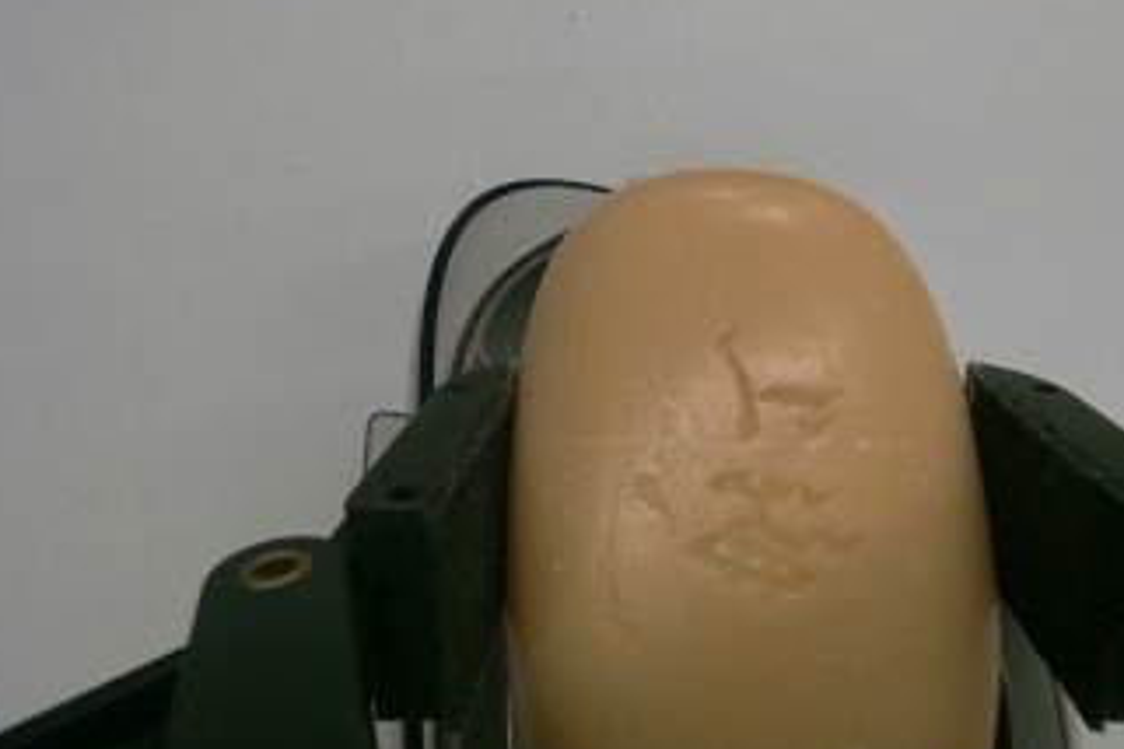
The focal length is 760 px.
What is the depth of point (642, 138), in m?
0.213
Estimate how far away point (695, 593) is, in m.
0.074
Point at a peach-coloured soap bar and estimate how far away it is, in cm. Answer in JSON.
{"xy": [751, 593], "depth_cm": 7.4}
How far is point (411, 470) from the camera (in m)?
0.073
